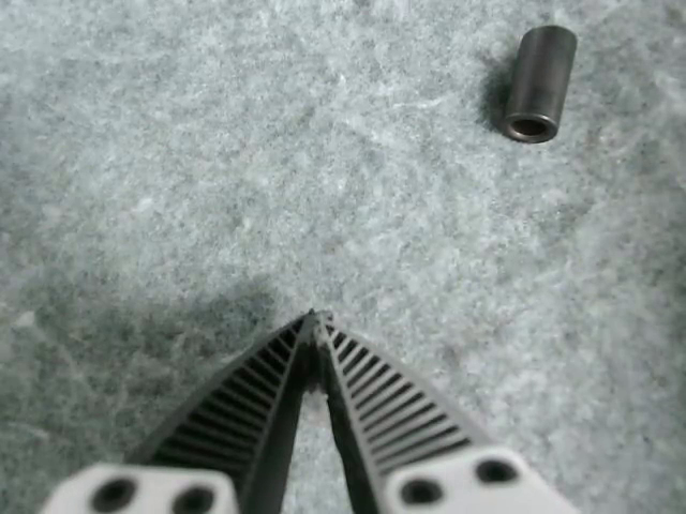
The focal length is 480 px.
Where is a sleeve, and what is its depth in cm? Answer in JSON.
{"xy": [536, 85], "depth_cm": 15.1}
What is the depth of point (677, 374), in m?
0.144
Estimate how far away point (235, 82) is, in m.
0.167
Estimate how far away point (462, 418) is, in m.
0.084
